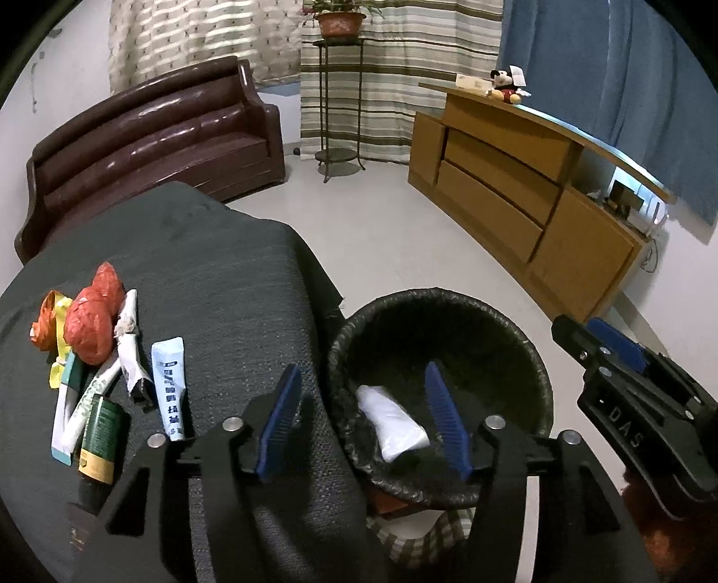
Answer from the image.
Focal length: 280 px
### Work out which of pixel (199, 448) and pixel (132, 347) is closer to the camera.
pixel (199, 448)

### Does this frame include the bench?
yes

